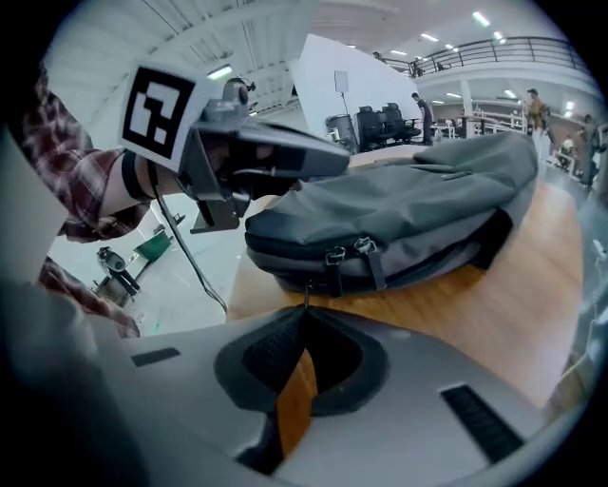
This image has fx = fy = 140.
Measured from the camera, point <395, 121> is 233.3 centimetres away.
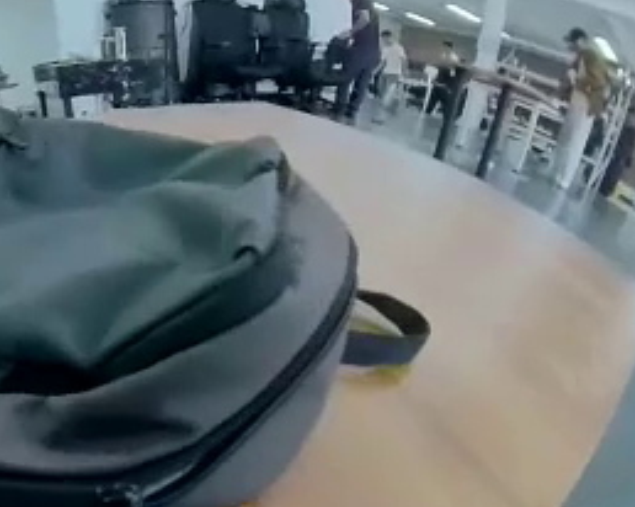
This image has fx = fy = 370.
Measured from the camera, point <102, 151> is 27.7 centimetres away.
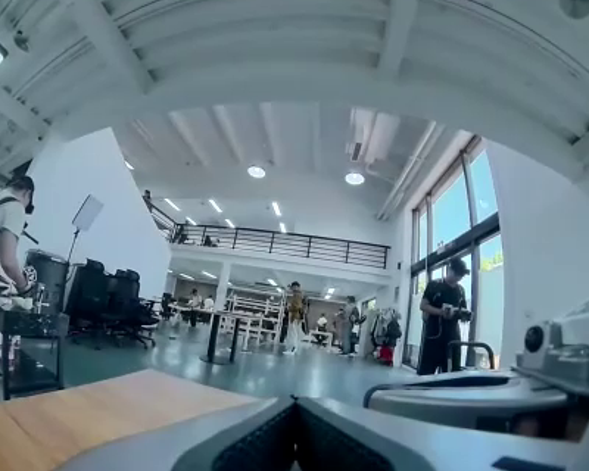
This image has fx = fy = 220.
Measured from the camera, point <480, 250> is 313.4 centimetres away.
